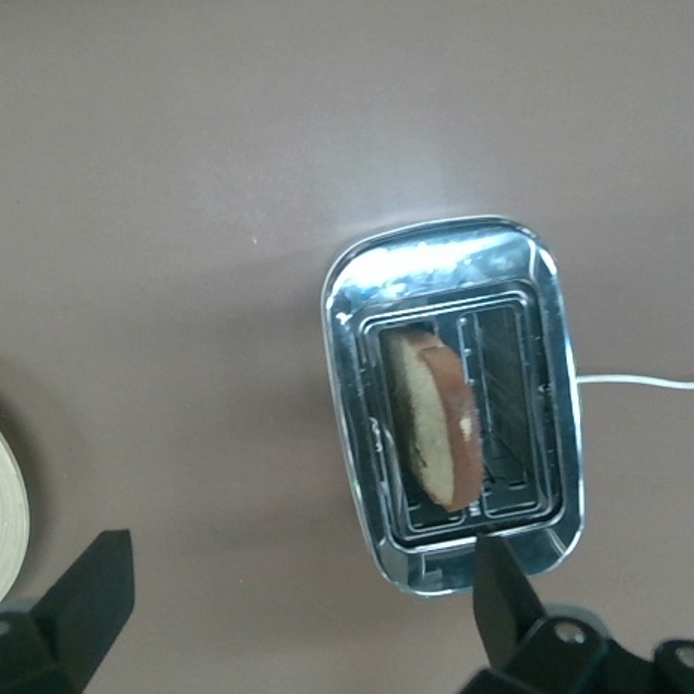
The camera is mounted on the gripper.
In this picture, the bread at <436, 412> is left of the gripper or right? My answer: right.
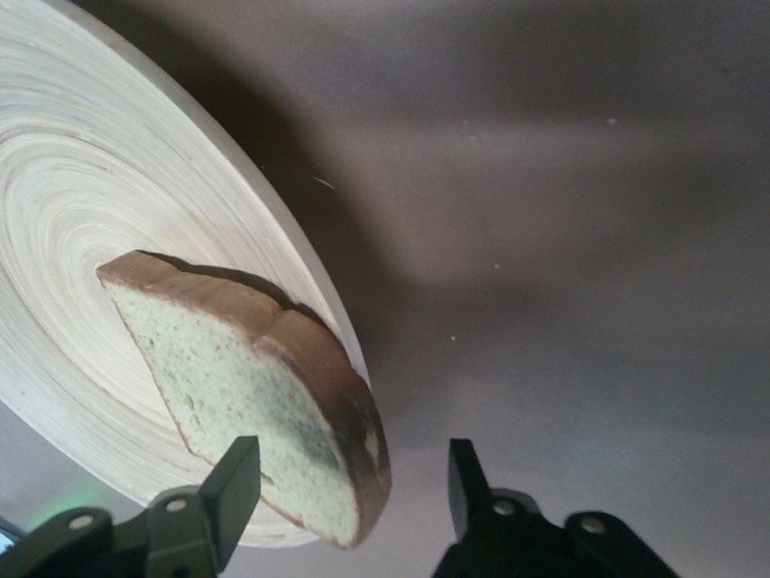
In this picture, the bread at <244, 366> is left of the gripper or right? My answer: left.
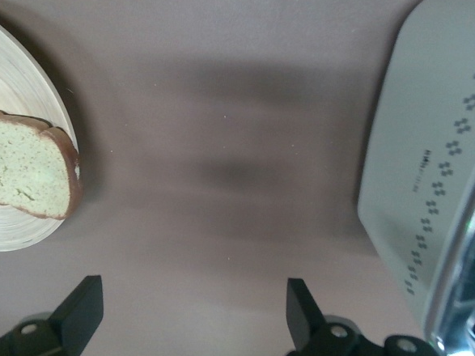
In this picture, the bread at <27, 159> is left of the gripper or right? My answer: left.
